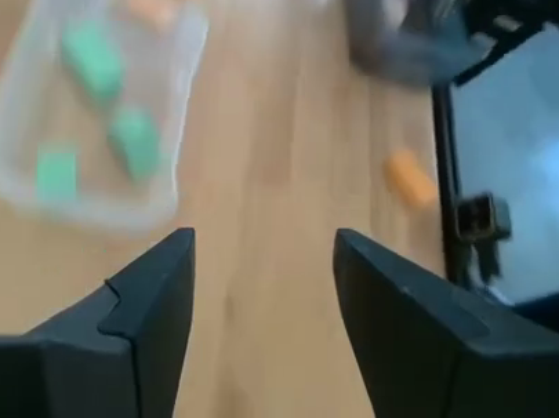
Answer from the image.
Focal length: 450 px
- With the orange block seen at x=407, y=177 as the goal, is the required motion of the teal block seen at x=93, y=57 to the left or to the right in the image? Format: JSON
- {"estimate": "right"}
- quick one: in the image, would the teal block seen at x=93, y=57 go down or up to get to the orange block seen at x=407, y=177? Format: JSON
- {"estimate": "down"}
